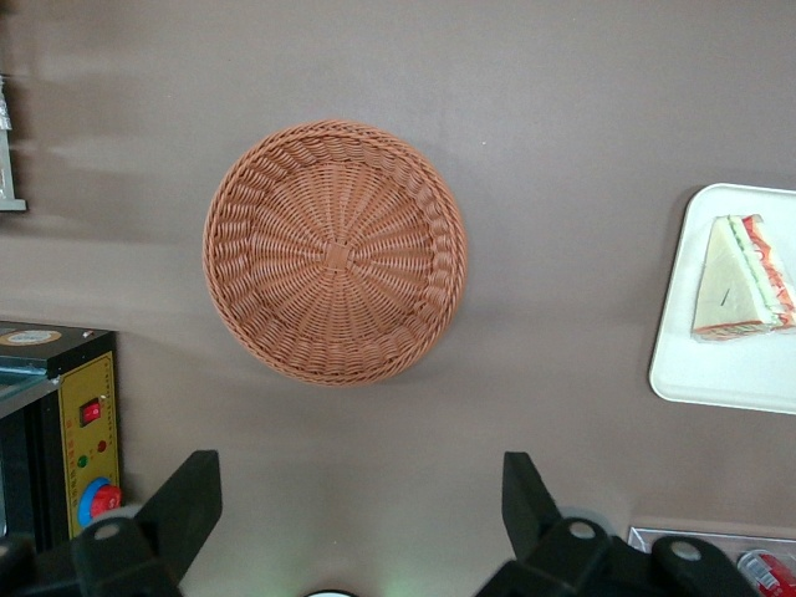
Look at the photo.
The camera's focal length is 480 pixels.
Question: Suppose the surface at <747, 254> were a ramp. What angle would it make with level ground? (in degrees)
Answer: 49

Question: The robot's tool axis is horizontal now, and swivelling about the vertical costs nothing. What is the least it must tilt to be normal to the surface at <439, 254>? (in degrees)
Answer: 36

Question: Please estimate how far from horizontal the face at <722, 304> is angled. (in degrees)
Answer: 88

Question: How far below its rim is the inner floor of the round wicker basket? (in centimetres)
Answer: 4.1

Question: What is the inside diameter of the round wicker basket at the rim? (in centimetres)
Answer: 27.4

